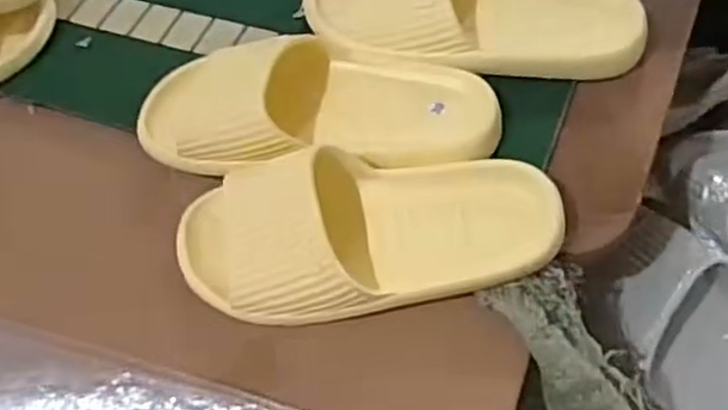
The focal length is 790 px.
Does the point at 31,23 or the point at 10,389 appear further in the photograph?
the point at 31,23

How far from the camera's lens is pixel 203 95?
0.544 metres

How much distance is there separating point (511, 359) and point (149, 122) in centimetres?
29.9

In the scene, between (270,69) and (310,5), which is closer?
(270,69)

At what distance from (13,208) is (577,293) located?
1.340 feet

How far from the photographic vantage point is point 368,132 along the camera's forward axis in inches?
21.27

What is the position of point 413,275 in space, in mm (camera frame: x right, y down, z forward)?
(31, 44, 496)

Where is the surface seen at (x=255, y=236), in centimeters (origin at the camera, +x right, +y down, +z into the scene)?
(-6.7, 1.9, 50.1)

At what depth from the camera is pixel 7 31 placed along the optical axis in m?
0.637

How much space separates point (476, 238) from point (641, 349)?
162 millimetres

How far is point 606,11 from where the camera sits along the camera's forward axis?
557mm

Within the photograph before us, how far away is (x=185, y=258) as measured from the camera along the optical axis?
0.533 meters

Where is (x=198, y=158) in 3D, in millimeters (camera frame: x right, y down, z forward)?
(-112, -32, 547)

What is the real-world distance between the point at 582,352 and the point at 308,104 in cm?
24.5

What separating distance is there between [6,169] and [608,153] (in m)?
0.444

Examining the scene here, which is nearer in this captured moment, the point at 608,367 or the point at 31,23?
the point at 608,367

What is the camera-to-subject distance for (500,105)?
54.6cm

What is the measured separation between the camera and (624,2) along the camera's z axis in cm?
55.5

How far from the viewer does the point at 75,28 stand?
2.158 ft

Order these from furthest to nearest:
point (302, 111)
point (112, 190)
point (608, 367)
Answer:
point (112, 190), point (302, 111), point (608, 367)

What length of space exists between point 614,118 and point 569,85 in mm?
41

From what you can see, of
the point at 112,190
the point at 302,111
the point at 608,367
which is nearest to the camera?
the point at 608,367

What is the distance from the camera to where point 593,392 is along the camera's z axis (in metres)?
0.477
